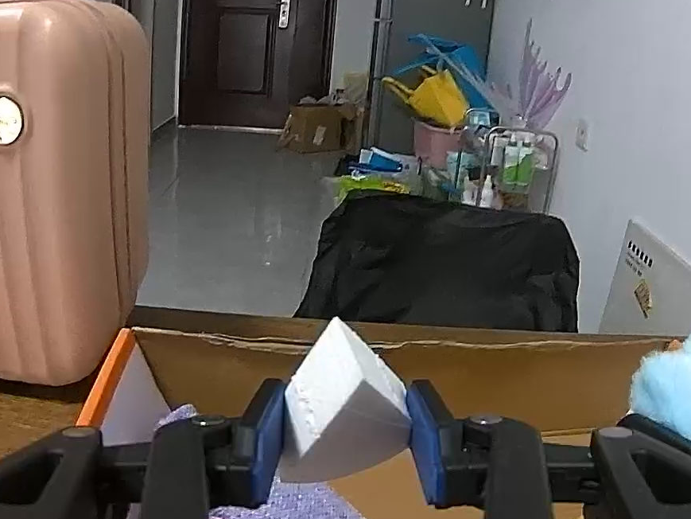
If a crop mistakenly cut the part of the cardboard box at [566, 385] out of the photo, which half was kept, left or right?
left

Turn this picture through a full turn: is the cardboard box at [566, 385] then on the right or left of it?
right

